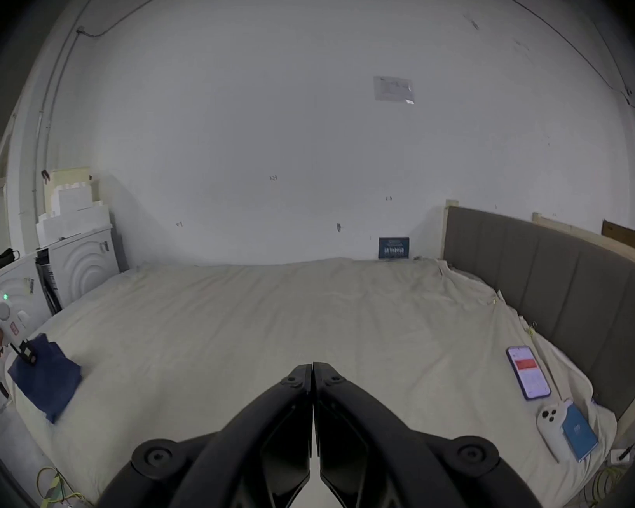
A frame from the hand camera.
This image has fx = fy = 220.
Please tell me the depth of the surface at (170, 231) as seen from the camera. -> 122.9 cm
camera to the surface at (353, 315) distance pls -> 63.0 cm
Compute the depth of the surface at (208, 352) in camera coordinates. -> 47.1 cm
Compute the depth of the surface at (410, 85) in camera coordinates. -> 93.2 cm
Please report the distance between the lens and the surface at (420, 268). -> 95.1 cm
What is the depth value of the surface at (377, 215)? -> 114.4 cm
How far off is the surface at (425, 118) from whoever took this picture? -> 98.0 cm
